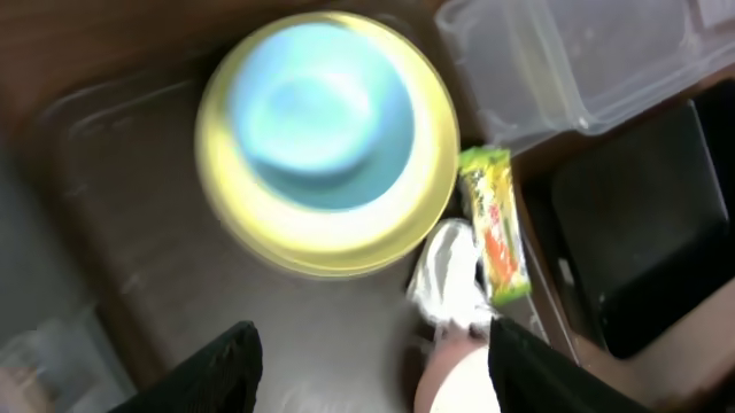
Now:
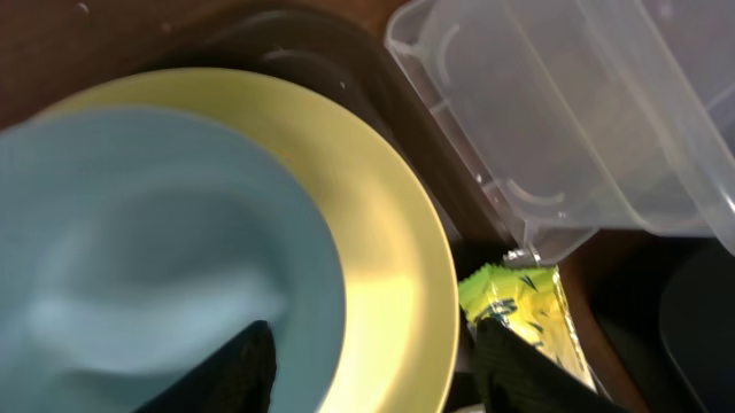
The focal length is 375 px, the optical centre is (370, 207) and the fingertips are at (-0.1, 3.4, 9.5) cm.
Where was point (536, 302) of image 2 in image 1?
[495, 171]
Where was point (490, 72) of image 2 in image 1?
[490, 48]
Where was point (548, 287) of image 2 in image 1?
[502, 163]
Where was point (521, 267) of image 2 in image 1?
[491, 150]
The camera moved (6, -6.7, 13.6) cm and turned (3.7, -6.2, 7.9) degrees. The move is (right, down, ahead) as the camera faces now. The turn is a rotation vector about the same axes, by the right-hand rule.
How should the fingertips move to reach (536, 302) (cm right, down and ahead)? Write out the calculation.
Same point in image 1: (495, 171)
Lens distortion: small
With the camera's turn undone = (495, 171) rotated by (-3.7, 6.2, -7.9) degrees = (536, 174)
Disparity in y = 174 - 302 = -128 px
Pixels from centre = 174 - 207 = -33 px
Depth = (focal length * move down - pixels from centre * move ahead) / disparity = (375 * (-6.7) - (-33) * 13.6) / (-128) = (-2512.5 - (-448.8)) / (-128) = -2063.7 / (-128) = 16.1 cm
Right of the camera = (x - centre x) * depth / focal length = (536 - 370) * 16.1 / 375 = 7.1 cm
Down from the camera = (y - centre y) * depth / focal length = (302 - 207) * 16.1 / 375 = 4.1 cm
Offset = (right, down, depth) - fingertips = (7.1, 4.1, 16.1) - (-0.1, 3.4, 9.5) = (7.2, 0.7, 6.6) cm
Between the fingers? no
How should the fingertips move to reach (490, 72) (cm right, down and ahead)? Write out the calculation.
Same point in image 1: (490, 48)
Lens distortion: small
With the camera's turn undone = (490, 48) rotated by (-3.7, 6.2, -7.9) degrees = (510, 53)
Disparity in x = 510 - 490 = 20 px
Pixels from centre = 510 - 370 = 140 px
Depth = (focal length * move right - pixels from centre * move ahead) / disparity = (375 * 6 - 140 * 13.6) / 20 = (2250 - 1904) / 20 = 346 / 20 = 17.3 cm
Right of the camera = (x - centre x) * depth / focal length = (490 - 370) * 17.3 / 375 = 5.5 cm
Down from the camera = (y - centre y) * depth / focal length = (72 - 207) * 17.3 / 375 = -6.2 cm
Offset = (right, down, depth) - fingertips = (5.5, -6.2, 17.3) - (-0.1, 3.4, 9.5) = (5.6, -9.6, 7.8) cm
Between the fingers? no
